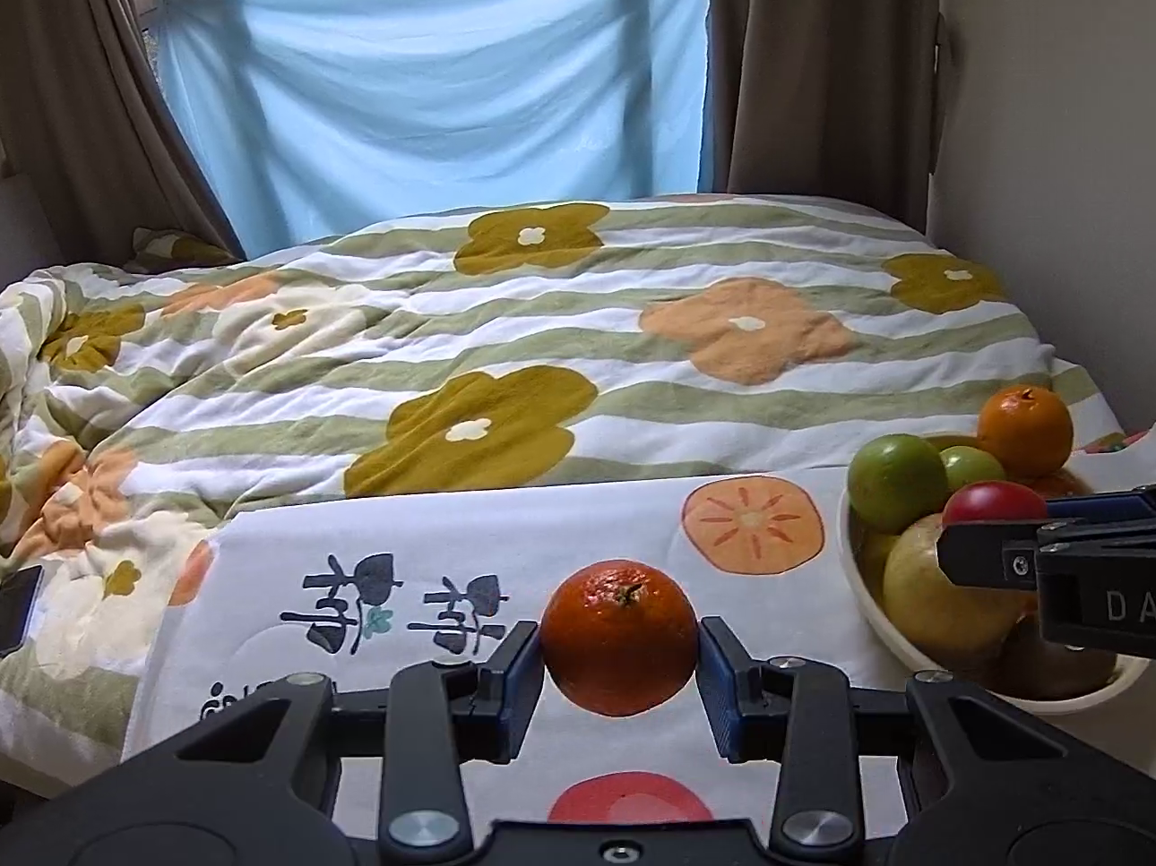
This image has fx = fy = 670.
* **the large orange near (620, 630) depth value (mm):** 133
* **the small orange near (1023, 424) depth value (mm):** 325
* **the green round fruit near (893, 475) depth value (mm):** 308
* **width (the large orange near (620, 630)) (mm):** 33
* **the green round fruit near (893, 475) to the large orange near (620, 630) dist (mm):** 223
